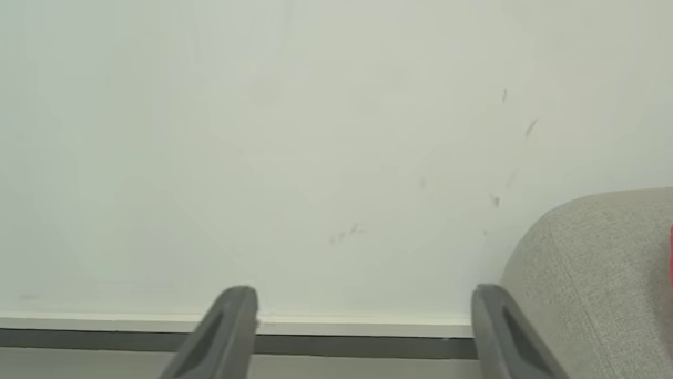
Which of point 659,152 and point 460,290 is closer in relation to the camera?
point 659,152

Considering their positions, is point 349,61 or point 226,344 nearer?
point 226,344

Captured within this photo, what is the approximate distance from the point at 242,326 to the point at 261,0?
0.550 metres

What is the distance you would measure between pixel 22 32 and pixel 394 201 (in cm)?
45.3

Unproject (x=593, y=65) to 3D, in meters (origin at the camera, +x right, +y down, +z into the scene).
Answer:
(0.266, -0.128, 0.568)

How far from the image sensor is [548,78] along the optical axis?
580 mm

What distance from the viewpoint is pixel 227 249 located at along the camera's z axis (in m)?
0.724

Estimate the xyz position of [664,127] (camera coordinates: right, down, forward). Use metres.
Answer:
(0.355, -0.069, 0.576)

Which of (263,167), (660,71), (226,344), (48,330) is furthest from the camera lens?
(48,330)

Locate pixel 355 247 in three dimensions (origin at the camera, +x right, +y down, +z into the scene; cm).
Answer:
(2.4, 7.4, 69.3)

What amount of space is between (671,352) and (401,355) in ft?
1.608

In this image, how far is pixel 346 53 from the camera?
60.8cm

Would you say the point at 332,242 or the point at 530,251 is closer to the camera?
the point at 530,251

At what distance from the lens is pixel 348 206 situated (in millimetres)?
673

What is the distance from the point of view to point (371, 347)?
0.747 metres

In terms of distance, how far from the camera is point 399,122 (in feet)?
2.049

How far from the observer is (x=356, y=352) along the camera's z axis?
755mm

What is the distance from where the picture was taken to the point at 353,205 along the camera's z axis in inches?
26.41

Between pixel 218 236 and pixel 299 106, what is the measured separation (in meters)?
0.206

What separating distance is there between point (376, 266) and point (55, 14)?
1.497 ft

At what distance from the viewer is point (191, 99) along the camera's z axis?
25.82 inches

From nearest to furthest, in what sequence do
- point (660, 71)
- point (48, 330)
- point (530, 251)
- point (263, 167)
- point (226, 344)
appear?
1. point (226, 344)
2. point (530, 251)
3. point (660, 71)
4. point (263, 167)
5. point (48, 330)

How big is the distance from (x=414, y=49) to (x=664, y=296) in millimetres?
366
